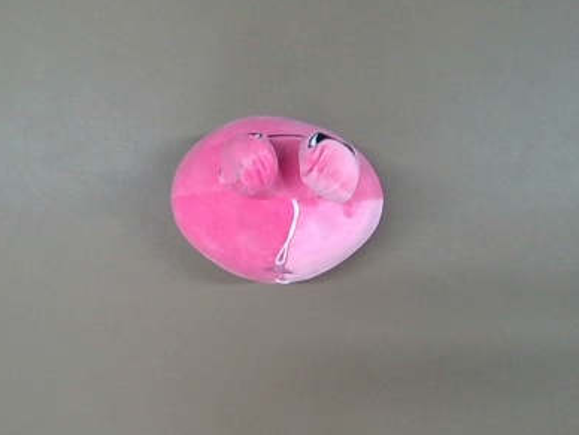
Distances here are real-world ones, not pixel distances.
Please give distance of the point at (364, 217) from the point at (279, 84).
18.7cm

Distance of the point at (135, 423) from the lens?
60.3cm

What's the camera's distance to the point at (49, 414)?
59.5cm

